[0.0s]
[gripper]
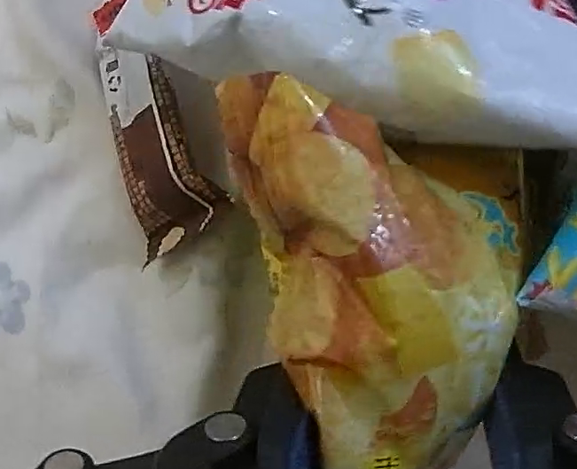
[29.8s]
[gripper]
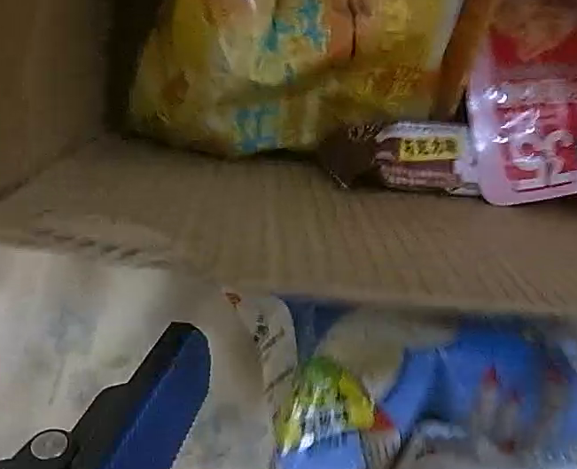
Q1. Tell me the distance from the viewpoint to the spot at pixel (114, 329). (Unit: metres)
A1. 0.159

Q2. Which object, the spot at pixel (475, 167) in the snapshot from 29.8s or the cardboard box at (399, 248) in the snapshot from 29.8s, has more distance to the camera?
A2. spot at pixel (475, 167) in the snapshot from 29.8s

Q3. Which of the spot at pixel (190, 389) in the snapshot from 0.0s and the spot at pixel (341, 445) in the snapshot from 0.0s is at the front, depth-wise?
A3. spot at pixel (341, 445) in the snapshot from 0.0s

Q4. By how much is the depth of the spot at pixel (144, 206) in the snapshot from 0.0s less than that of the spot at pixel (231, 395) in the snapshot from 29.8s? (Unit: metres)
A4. 0.024

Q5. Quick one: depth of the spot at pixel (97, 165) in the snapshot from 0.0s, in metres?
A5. 0.149

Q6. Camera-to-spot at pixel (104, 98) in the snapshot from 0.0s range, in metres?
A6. 0.150

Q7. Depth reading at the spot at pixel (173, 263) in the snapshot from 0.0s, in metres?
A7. 0.145

